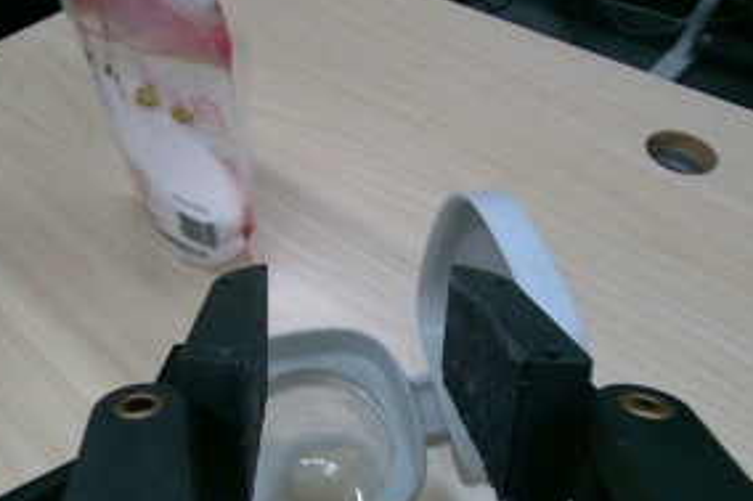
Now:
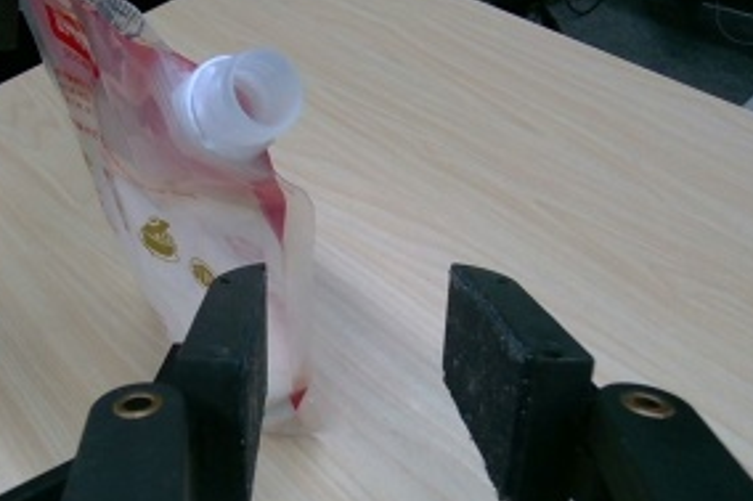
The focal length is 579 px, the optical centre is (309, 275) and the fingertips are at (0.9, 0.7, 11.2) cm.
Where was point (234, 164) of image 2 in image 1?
[200, 12]
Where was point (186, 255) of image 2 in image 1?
[168, 104]
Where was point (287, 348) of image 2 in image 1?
[238, 181]
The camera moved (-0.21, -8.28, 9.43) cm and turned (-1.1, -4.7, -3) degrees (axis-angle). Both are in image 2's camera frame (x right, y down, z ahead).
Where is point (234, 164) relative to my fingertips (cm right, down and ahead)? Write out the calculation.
In image 1: (200, 12)
Lens distortion: small
With the camera's turn undone = (200, 12) rotated by (1.1, 4.7, 3) degrees = (262, -3)
Disparity in y = -3 - 164 = -167 px
Pixels from centre = -3 - 275 = -278 px
Depth = (focal length * move down - pixels from centre * move ahead) / disparity = (579 * (-8.28) - (-278) * 9.43) / (-167) = (-4794.12 - (-2621.54)) / (-167) = -2172.58 / (-167) = 13.0 cm
Right of the camera = (x - centre x) * depth / focal length = (234 - 309) * 13.0 / 579 = -1.7 cm
Down from the camera = (y - centre y) * depth / focal length = (164 - 275) * 13.0 / 579 = -2.5 cm
Offset = (right, down, depth) - fingertips = (-1.7, -2.5, 13.0) - (0.9, 0.7, 11.2) = (-2.6, -3.2, 1.8) cm
Would closing now pinch that exact spot? no
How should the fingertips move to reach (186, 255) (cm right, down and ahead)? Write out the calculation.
In image 1: (168, 104)
Lens distortion: small
With the camera's turn undone = (168, 104) rotated by (1.1, 4.7, 3) degrees = (226, 89)
Disparity in y = 89 - 255 = -166 px
Pixels from centre = 89 - 275 = -186 px
Depth = (focal length * move down - pixels from centre * move ahead) / disparity = (579 * (-8.28) - (-186) * 9.43) / (-166) = (-4794.12 - (-1753.98)) / (-166) = -3040.14 / (-166) = 18.3 cm
Right of the camera = (x - centre x) * depth / focal length = (186 - 309) * 18.3 / 579 = -3.9 cm
Down from the camera = (y - centre y) * depth / focal length = (255 - 275) * 18.3 / 579 = -0.6 cm
Offset = (right, down, depth) - fingertips = (-3.9, -0.6, 18.3) - (0.9, 0.7, 11.2) = (-4.8, -1.3, 7.1) cm
Would closing now pinch that exact spot? no
